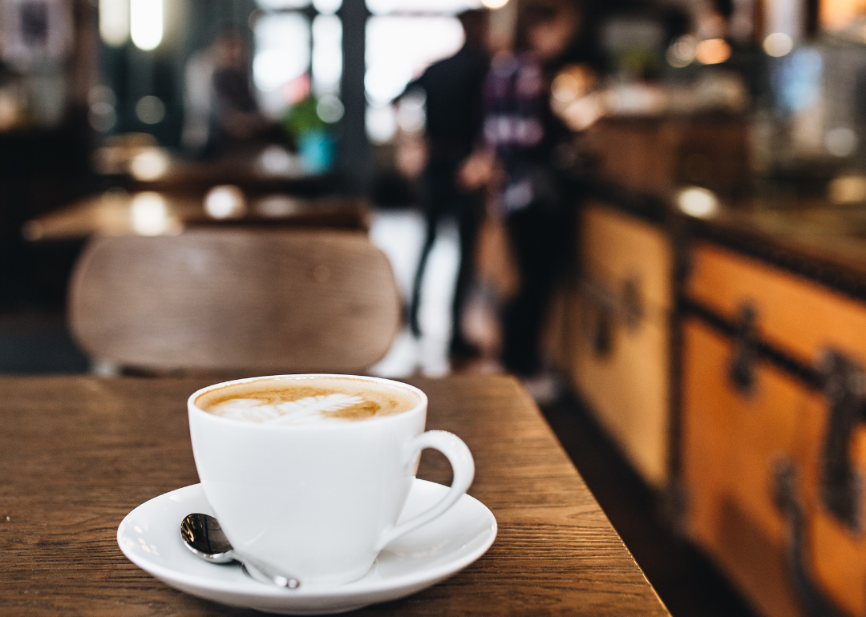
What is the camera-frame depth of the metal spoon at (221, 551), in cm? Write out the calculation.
Edge pixels: (189, 514), (289, 588)
Actual size across the view ≈ 6.4 cm
Size in pixels = √((289 - 189)² + (588 - 514)²) = 124 px
Focal length ≈ 890 px
Depth = focal length · actual size / size in pixels = 890 · 6.4 / 124 = 45.9 cm
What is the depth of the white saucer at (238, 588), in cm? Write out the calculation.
Edge pixels: (118, 546), (495, 539)
Actual size across the view ≈ 19.0 cm
Size in pixels = √((495 - 118)² + (546 - 539)²) = 377 px
Depth = focal length · actual size / size in pixels = 890 · 19.0 / 377 = 44.9 cm
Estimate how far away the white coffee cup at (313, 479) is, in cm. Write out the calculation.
Edge pixels: (197, 472), (474, 472)
Actual size across the view ≈ 13.4 cm
Size in pixels = 474 - 197 = 277 px
Depth = focal length · actual size / size in pixels = 890 · 13.4 / 277 = 43.1 cm
